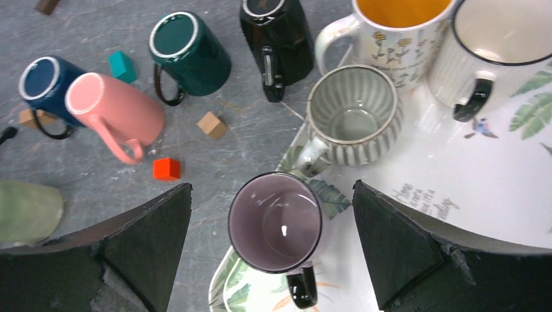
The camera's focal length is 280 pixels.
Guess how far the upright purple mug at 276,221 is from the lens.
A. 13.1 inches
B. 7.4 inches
A
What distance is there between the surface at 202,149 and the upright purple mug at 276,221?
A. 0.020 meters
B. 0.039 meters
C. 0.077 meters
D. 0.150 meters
D
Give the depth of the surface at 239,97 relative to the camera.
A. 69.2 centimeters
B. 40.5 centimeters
B
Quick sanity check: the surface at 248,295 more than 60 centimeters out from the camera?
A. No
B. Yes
A
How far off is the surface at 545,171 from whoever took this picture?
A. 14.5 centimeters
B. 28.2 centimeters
B
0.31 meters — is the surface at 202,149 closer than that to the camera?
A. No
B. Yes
A
